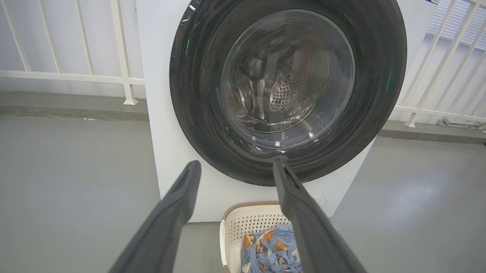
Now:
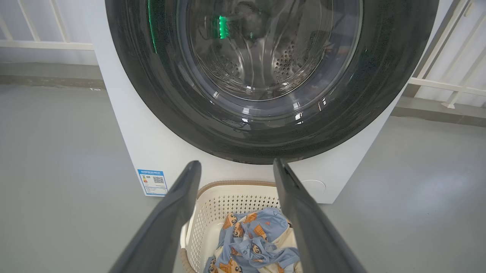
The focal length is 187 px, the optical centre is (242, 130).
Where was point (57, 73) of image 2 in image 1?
[48, 103]
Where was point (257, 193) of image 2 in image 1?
[271, 212]
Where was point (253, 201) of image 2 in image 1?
[267, 220]
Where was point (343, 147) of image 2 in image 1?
[341, 167]
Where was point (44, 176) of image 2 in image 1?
[54, 212]
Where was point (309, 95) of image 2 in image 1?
[315, 129]
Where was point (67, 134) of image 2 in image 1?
[70, 167]
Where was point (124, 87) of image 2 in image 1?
[167, 127]
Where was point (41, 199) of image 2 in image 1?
[56, 237]
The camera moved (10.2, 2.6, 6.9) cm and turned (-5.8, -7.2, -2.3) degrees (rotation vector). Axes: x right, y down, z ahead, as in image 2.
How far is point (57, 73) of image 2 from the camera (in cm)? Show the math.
Match in image 1: (48, 103)
Lens distortion: too large to triangulate
Depth by eye ≈ 89.3 cm
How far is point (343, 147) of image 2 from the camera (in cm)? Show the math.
Match in image 1: (341, 167)
Lens distortion: small
Corrected for the turn = (341, 167) rotated by (5.8, 7.2, 2.3) degrees = (370, 154)
Shift in x = 370 − 343 = 27 px
Pixels from centre = 370 − 242 = 128 px
Depth = (focal length × move right − pixels from centre × move ahead) ÷ shift = (187 × 10.2 − 128 × 6.9) ÷ 27 = (1907.4 − 883.2) ÷ 27 = 1024.2 ÷ 27 = 37.9 cm
